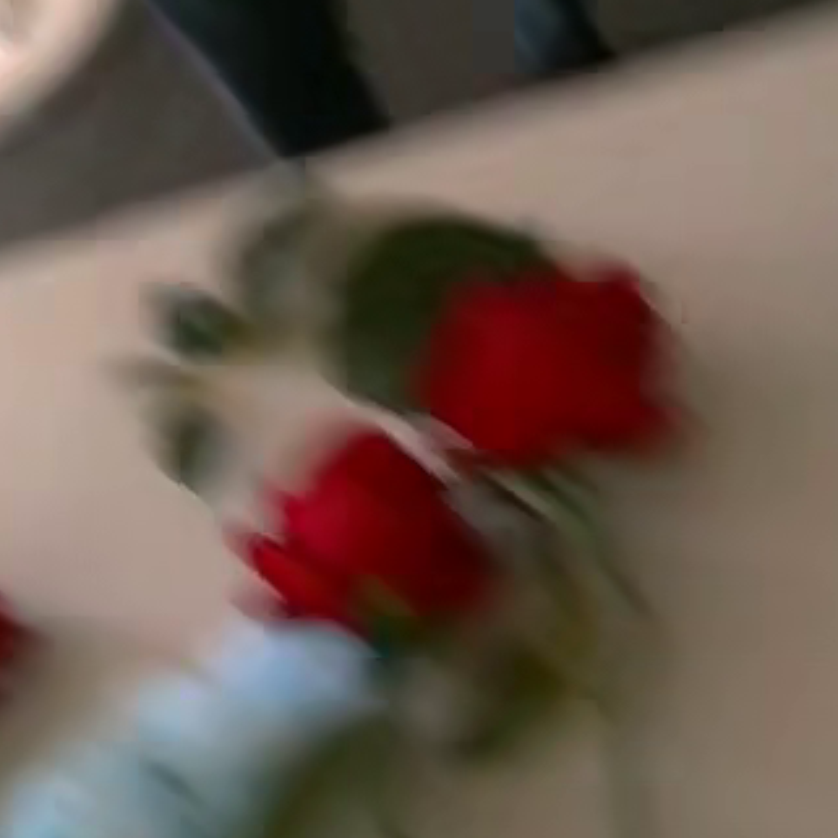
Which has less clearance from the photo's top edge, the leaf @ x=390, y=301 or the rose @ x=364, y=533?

The leaf

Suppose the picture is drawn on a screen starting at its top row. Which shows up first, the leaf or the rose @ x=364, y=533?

The leaf

